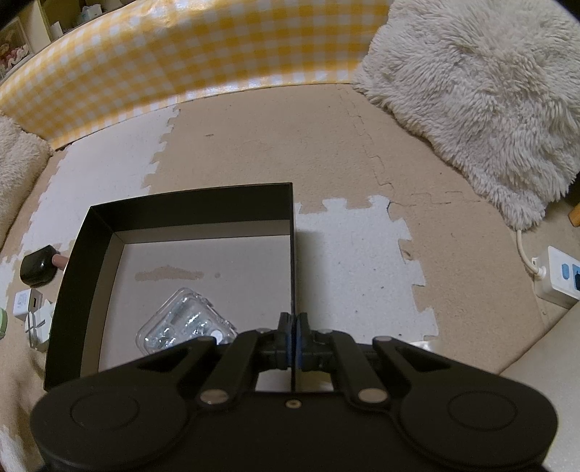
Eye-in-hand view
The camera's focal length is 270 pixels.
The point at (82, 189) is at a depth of 320 mm.
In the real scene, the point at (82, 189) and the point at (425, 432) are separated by 480 mm, point to point.
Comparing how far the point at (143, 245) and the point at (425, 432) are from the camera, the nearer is the point at (425, 432).
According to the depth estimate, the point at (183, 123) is 370 mm from the camera.
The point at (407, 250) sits 239 mm from the camera.
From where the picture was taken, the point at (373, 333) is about 203 mm away.
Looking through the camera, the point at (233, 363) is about 67 mm away.
